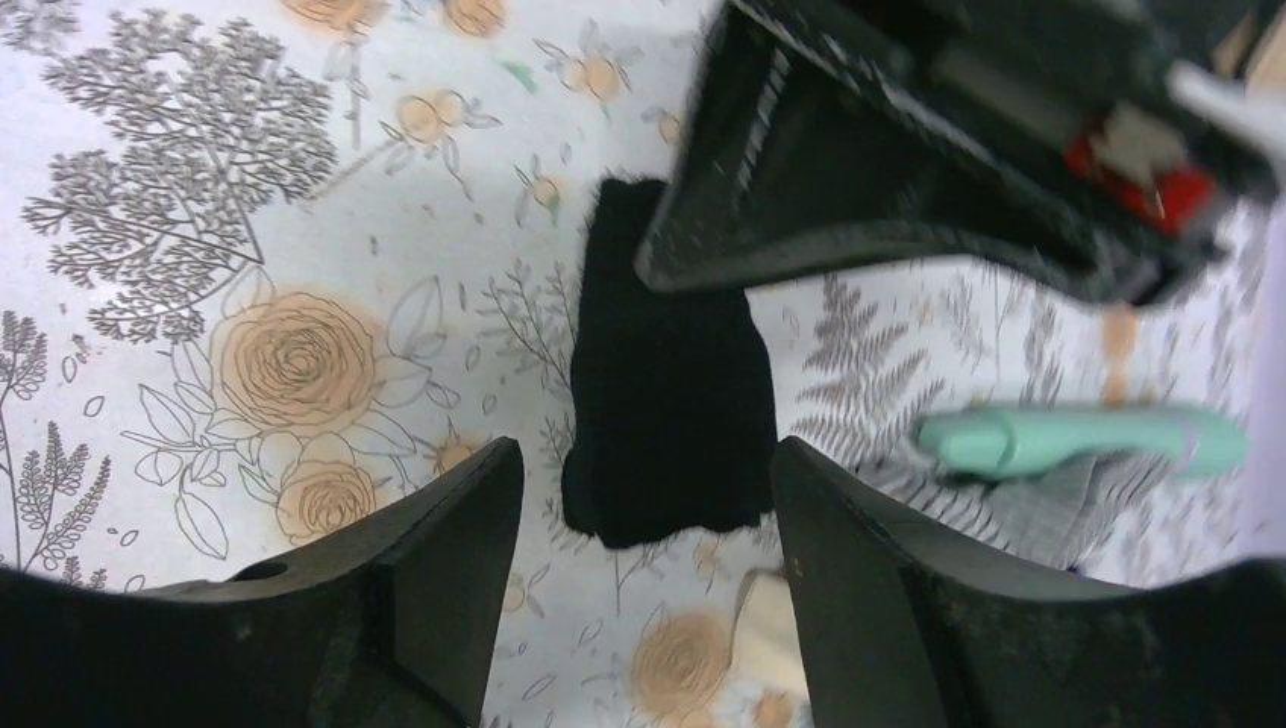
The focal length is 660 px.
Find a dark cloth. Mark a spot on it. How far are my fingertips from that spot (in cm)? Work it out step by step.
Where the fingertips would meet: at (645, 452), depth ~ 14.9 cm
Dark cloth: at (672, 375), depth ~ 19.5 cm
Ahead = object depth - fingertip depth = 19.5 - 14.9 = 4.6 cm
Right of the fingertips ~ 0.8 cm
Down from the fingertips ~ -1.7 cm
Straight-line distance = sqrt(ahead**2 + right**2 + down**2) = sqrt(4.6**2 + 0.8**2 + (-1.7)**2) = 5.0 cm
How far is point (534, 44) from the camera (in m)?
0.203
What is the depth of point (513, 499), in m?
0.140
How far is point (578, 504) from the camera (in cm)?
20.6
